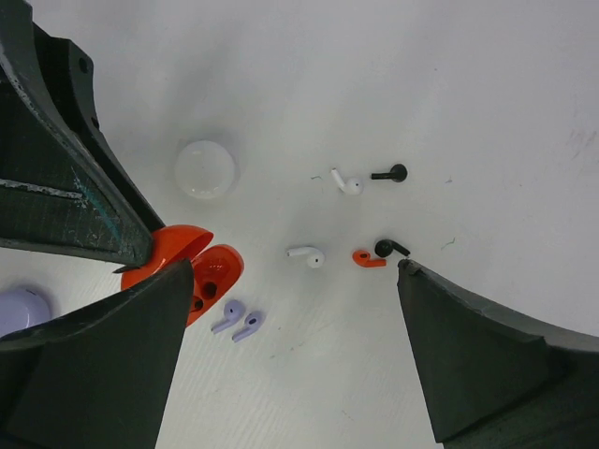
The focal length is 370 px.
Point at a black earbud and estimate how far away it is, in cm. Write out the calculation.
Location: (384, 248)
Edge pixels: (374, 248), (403, 247)
Span in the image = sqrt((403 - 374)^2 + (248 - 247)^2) = 29 px
Actual span: about 2.6 cm
Depth = focal length * actual span / span in the image = 370 * 2.6 / 29 = 33.2 cm
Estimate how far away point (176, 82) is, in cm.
32.2
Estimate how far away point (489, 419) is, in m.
0.080
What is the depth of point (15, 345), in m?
0.064
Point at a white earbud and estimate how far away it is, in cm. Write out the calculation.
Location: (352, 187)
Edge pixels: (333, 178), (362, 189)
Span in the image = sqrt((362 - 333)^2 + (189 - 178)^2) = 31 px
Actual span: about 2.7 cm
Depth = focal length * actual span / span in the image = 370 * 2.7 / 31 = 32.2 cm
